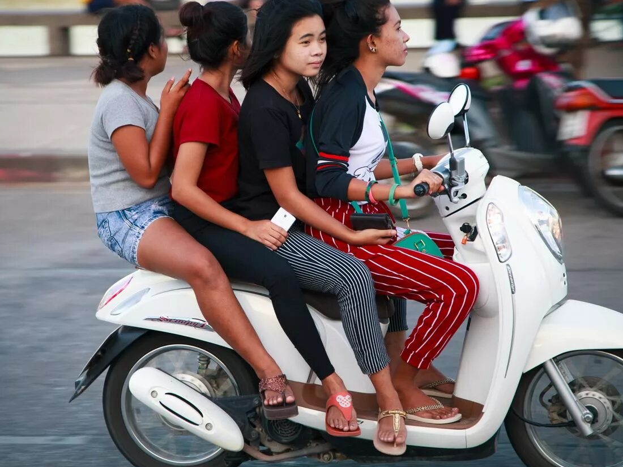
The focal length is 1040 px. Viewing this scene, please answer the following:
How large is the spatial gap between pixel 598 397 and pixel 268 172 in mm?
1324

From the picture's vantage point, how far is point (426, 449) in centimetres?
350

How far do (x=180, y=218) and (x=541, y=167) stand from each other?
4691 millimetres

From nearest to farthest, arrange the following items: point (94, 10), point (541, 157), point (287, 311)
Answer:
point (287, 311) < point (541, 157) < point (94, 10)

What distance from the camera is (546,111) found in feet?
25.0

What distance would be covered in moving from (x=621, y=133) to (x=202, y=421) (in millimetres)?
4757

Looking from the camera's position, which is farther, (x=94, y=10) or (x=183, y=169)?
(x=94, y=10)

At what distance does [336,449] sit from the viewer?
3.58 meters

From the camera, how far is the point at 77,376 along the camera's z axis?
4.80m

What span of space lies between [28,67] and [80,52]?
139cm

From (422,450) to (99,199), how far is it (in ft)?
4.67

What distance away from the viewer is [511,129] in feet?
26.0

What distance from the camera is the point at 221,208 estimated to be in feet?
11.4

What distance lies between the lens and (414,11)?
47.4 feet

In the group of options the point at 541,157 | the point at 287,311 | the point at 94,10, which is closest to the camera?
the point at 287,311

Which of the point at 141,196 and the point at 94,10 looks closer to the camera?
the point at 141,196

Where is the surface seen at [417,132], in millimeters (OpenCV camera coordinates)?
(777, -742, 7643)

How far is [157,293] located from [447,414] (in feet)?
3.51

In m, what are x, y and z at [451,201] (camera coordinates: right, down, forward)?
(0.47, -0.11, 3.46)

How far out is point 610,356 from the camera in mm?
3416

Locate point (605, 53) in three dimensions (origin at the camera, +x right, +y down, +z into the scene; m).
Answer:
(3.35, -2.06, 11.92)

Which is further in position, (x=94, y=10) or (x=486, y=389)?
(x=94, y=10)

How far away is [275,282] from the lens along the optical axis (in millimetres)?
3360
